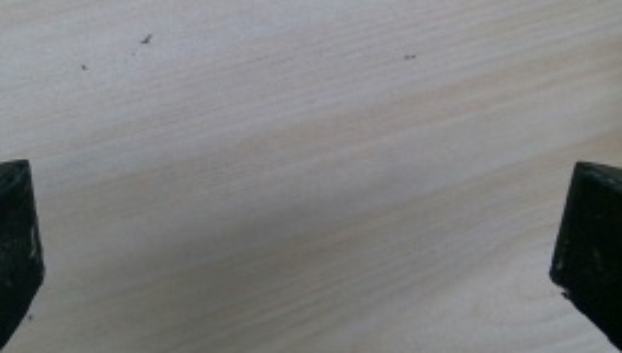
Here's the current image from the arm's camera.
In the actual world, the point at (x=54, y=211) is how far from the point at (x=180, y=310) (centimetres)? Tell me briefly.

4.3 cm

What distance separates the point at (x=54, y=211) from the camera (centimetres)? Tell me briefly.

Roughly 13.3 cm.

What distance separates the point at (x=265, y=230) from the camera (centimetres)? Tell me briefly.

Estimated at 14.3 cm.

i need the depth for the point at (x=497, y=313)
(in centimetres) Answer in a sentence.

That's 15.1 cm.

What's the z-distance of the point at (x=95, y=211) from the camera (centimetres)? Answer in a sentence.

It's roughly 13.5 cm from the lens.

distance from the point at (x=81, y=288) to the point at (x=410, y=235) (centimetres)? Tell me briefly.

Around 9.0 cm.

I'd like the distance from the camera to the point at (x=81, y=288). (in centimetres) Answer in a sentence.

The point at (x=81, y=288) sits about 13.1 cm away.

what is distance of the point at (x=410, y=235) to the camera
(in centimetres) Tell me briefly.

Somewhere near 15.0 cm.

